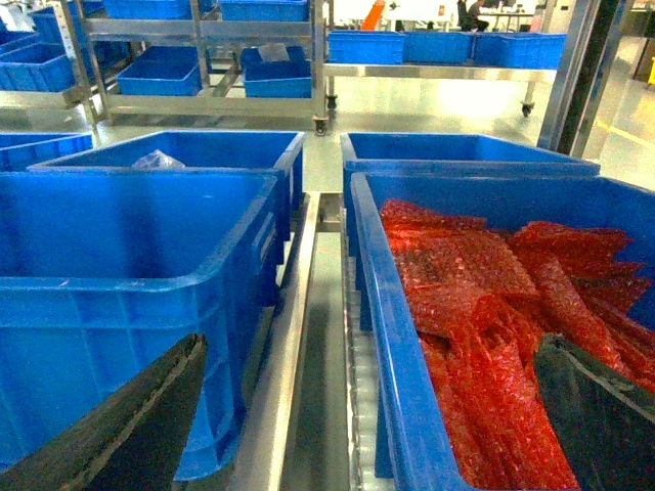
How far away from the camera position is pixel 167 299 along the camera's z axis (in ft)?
0.789

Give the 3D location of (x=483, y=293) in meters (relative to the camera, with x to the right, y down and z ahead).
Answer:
(0.129, 0.033, 0.358)

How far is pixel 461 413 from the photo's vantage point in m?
0.247

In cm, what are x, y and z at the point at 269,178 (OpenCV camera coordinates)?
(-8.4, -9.8, 52.9)

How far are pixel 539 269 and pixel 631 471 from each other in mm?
409

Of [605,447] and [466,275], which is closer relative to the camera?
[605,447]

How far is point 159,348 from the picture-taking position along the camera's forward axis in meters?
0.258

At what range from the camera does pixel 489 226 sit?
0.577 m

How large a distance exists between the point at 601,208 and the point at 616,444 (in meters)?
0.578

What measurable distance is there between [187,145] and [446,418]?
3.001 feet

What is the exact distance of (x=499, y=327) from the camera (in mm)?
345

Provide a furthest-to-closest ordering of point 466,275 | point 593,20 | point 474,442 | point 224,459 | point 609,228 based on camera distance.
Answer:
point 593,20, point 609,228, point 466,275, point 224,459, point 474,442

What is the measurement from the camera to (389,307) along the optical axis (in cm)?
23.3

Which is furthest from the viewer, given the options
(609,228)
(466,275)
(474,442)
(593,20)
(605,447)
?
(593,20)

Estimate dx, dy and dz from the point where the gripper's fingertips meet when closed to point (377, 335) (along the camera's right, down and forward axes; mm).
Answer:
(13, 20, 121)

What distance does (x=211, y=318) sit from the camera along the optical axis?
0.886 feet

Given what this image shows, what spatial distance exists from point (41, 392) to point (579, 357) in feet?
1.032

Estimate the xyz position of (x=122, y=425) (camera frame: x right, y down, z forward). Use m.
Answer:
(-0.037, 0.029, 0.070)

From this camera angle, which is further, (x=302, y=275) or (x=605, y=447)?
(x=302, y=275)

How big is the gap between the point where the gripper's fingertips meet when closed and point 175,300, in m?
0.175

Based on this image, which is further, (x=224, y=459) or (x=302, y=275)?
(x=302, y=275)

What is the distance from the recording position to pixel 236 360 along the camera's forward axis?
13.40 inches

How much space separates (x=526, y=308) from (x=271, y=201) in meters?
0.293

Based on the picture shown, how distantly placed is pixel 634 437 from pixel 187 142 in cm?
102.9

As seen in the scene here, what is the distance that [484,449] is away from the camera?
223mm

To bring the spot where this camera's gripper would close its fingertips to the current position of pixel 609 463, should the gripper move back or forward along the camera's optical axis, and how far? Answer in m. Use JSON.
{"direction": "back", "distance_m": 0.024}

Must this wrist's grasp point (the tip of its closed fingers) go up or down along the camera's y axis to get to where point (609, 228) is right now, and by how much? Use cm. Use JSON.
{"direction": "up", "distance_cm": 5.8}
